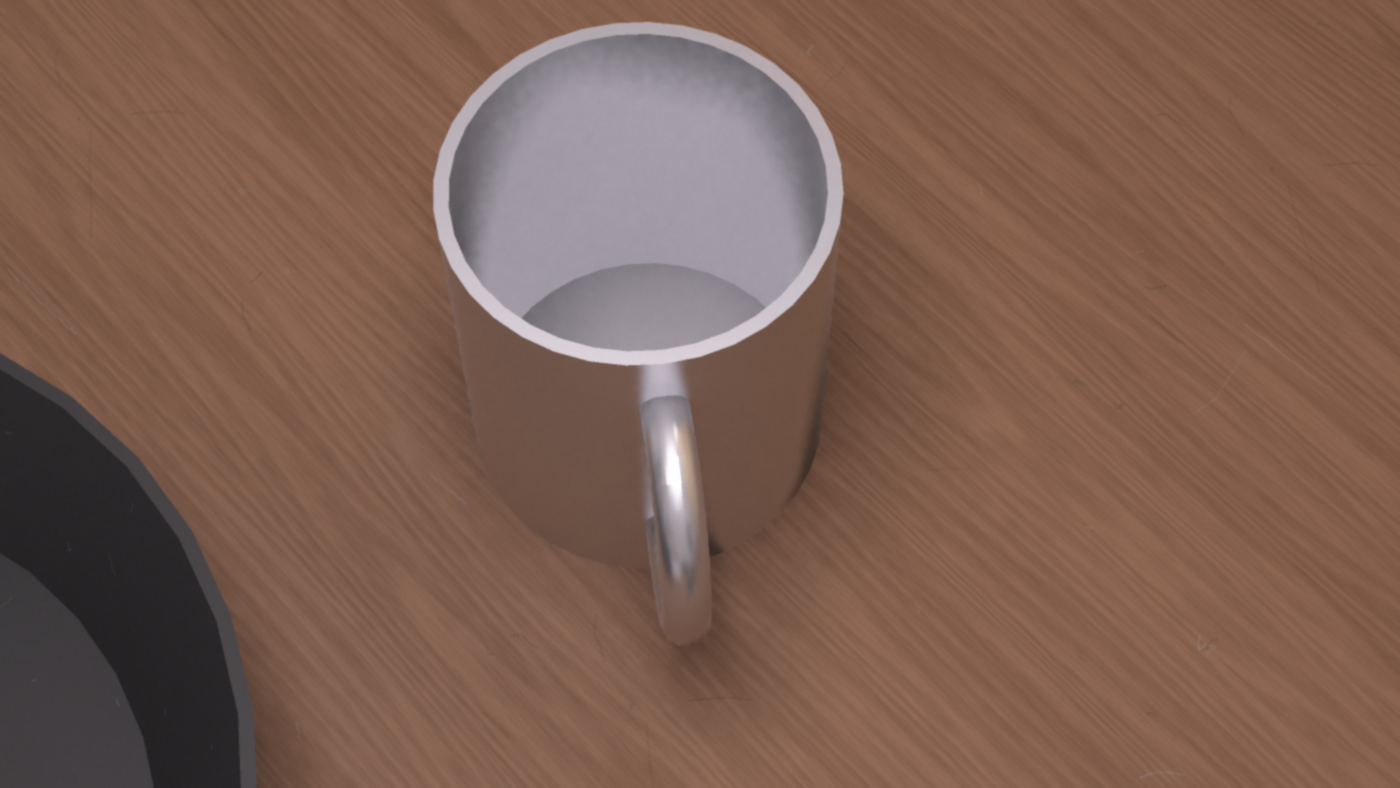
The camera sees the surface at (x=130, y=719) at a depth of 0.49 meters.
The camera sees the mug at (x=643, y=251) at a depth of 0.55 meters.
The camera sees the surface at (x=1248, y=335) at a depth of 0.55 meters.
